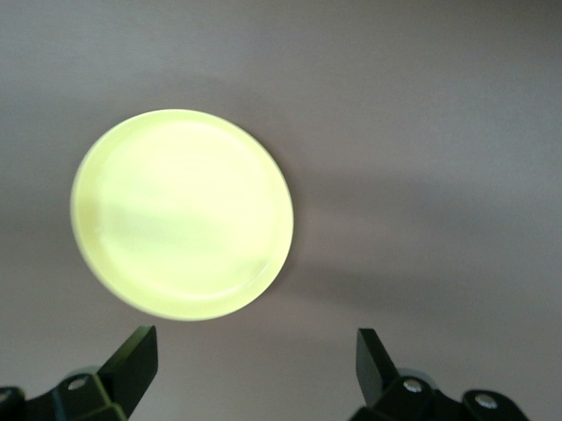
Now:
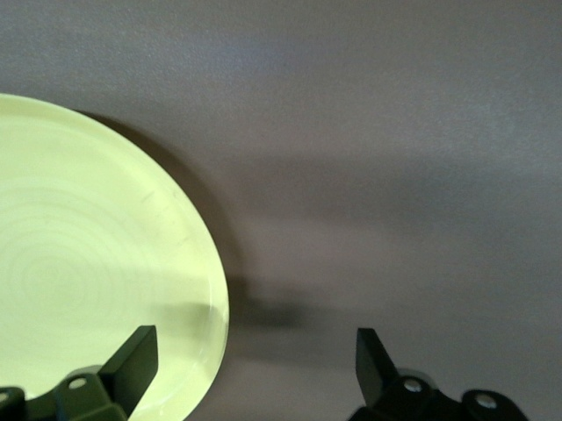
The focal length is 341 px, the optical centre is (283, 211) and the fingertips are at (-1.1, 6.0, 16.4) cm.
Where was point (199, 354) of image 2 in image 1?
[255, 279]
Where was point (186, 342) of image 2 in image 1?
[250, 272]
